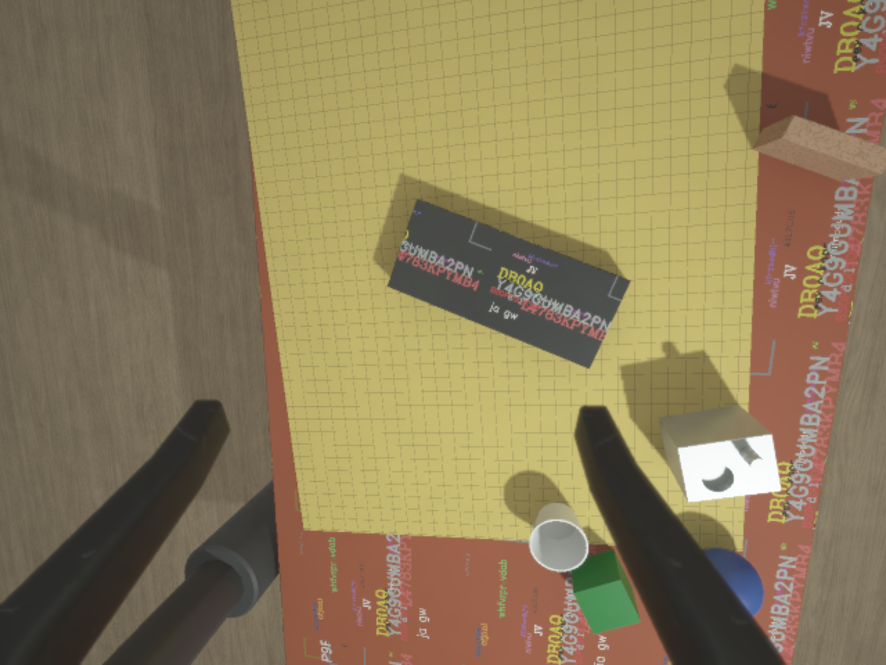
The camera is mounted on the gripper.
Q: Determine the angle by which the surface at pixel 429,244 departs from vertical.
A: 90 deg
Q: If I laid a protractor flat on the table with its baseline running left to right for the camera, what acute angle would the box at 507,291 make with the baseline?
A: 21 deg
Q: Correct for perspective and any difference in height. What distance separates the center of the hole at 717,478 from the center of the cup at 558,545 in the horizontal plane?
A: 142 mm
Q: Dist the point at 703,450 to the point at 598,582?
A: 158 mm
